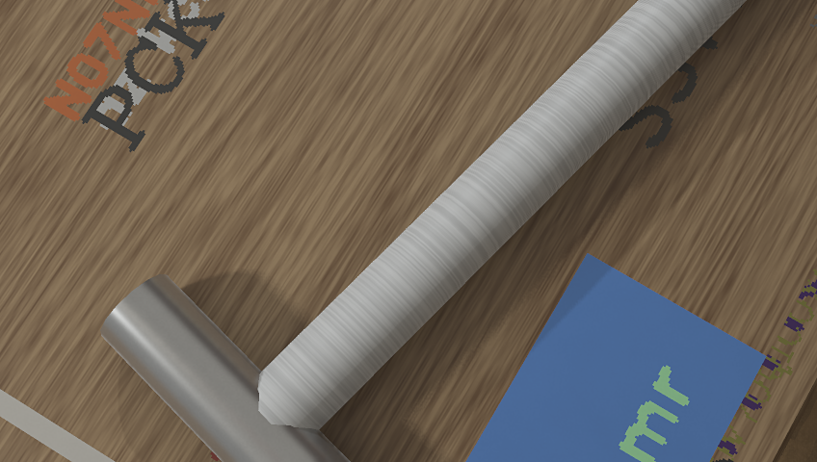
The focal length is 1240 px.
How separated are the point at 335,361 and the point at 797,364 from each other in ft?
0.48

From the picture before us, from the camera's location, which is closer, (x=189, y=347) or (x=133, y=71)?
(x=189, y=347)

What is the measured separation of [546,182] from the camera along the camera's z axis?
0.38 meters

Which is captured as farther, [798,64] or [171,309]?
[798,64]

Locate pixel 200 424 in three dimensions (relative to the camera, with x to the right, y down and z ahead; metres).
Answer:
(-0.061, 0.057, 0.363)

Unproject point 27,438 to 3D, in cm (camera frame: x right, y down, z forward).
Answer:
(-11.9, 6.5, 38.5)

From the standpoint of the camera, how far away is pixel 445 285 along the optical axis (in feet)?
1.22

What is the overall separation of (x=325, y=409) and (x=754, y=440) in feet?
0.44

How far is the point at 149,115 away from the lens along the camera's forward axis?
40.7 centimetres

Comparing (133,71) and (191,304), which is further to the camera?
(133,71)

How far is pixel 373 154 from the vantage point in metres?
0.40

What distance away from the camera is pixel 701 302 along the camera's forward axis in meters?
0.39

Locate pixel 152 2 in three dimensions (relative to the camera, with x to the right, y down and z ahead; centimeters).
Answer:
(-8.6, -7.7, 41.5)

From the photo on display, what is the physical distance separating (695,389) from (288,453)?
12.8cm

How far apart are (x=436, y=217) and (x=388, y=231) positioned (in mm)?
28

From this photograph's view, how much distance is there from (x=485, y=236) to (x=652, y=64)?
0.249 ft

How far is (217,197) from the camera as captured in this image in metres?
0.40

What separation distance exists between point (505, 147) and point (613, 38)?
50 mm

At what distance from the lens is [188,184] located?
0.40 meters

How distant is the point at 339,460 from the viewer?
363mm

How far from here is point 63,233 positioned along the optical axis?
399mm
